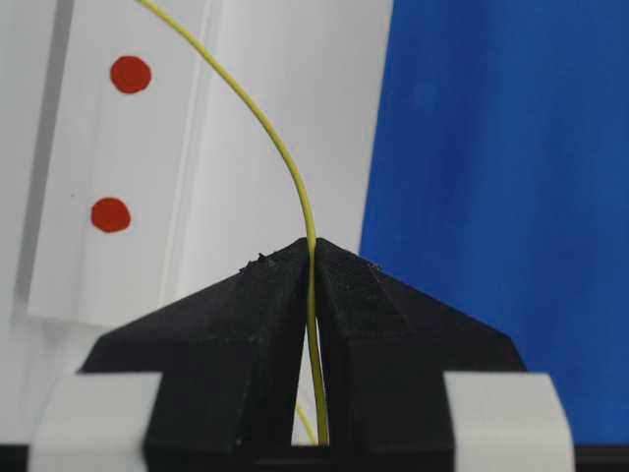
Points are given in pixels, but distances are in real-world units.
* **Euclidean distance pixel (164, 215) to pixel (588, 357):** 9 in
* **Euclidean distance pixel (482, 67) to pixel (85, 56):** 7 in
* **Euclidean distance pixel (383, 348) to pixel (84, 129):** 9 in
* **deeper of pixel (383, 348) and pixel (482, 67):** pixel (482, 67)
